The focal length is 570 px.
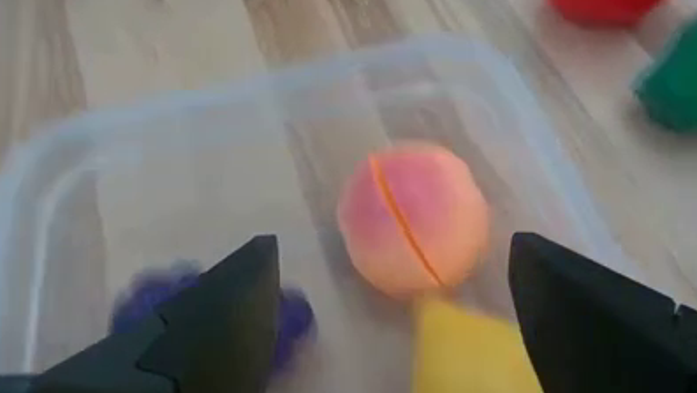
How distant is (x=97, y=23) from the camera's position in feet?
1.029

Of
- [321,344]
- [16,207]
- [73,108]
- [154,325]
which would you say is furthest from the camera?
[73,108]

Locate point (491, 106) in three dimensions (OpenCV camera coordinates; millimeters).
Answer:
(47, -29, 185)

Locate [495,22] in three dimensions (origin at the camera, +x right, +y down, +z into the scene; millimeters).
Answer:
(75, -89, 287)

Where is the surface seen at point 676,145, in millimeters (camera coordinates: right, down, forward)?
(138, -22, 239)

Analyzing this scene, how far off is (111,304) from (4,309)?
0.127 ft

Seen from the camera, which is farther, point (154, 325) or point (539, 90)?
point (539, 90)

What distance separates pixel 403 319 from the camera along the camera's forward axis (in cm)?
21.1

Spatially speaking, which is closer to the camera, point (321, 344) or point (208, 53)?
point (321, 344)

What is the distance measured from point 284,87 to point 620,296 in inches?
5.21

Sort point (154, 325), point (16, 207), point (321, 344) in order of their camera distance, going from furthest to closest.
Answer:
point (321, 344), point (16, 207), point (154, 325)

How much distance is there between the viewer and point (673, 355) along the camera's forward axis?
0.063m

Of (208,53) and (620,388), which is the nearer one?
(620,388)

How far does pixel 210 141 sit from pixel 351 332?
4.40 inches

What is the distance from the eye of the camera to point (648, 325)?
0.069m

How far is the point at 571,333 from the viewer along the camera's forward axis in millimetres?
84

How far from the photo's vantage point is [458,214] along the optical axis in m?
0.187

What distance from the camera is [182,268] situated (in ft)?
0.756

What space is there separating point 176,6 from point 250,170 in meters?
0.127

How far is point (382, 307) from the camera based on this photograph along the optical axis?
214 mm

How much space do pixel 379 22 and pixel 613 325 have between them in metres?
0.247

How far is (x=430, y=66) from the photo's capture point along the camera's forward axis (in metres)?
0.190

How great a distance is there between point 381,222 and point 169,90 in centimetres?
15.2
